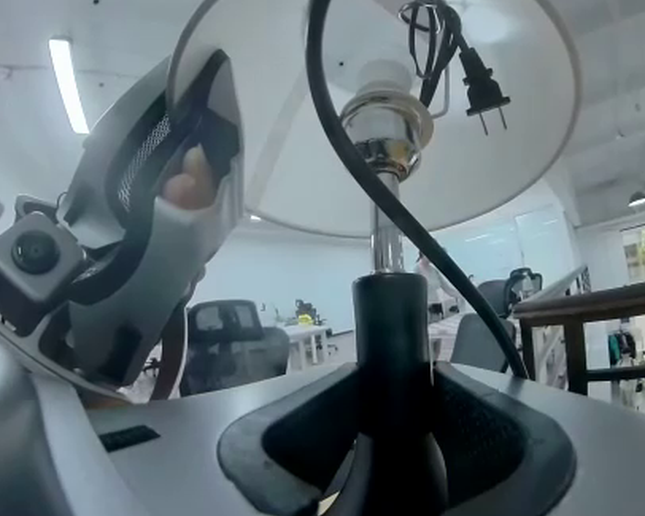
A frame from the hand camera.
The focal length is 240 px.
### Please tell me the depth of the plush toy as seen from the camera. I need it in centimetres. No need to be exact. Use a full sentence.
I can't answer that: there isn't a plush toy in the photo.

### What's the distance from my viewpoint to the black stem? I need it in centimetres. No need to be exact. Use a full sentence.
The depth of the black stem is 9 centimetres.

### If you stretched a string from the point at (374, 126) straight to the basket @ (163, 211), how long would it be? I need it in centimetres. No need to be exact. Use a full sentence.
I'd need a view that shows the basket, and this one doesn't.

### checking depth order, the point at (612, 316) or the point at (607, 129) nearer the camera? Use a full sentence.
When the point at (612, 316) and the point at (607, 129) are compared by distance to the camera, the closer is the point at (612, 316).

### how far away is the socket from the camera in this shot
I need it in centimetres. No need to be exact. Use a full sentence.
The distance from the camera to the socket is 10 centimetres.

